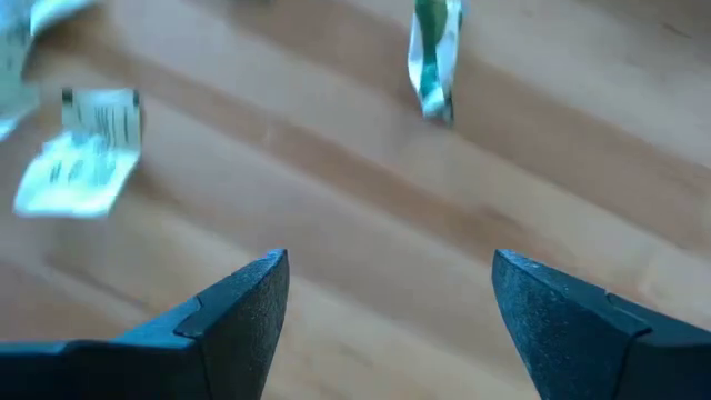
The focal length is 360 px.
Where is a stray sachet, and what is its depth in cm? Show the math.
Position in the image: (74, 178)
Endpoints: (58, 215), (118, 89)
Size in the image = √((118 - 58)² + (215 - 89)²) = 140 px
Actual size ≈ 6.0 cm
Distance from the camera = focal length × actual size / size in the image = 360 × 6.0 / 140 = 15.4 cm
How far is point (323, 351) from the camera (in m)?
0.169
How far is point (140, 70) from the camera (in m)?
0.159
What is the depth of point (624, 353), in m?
0.060
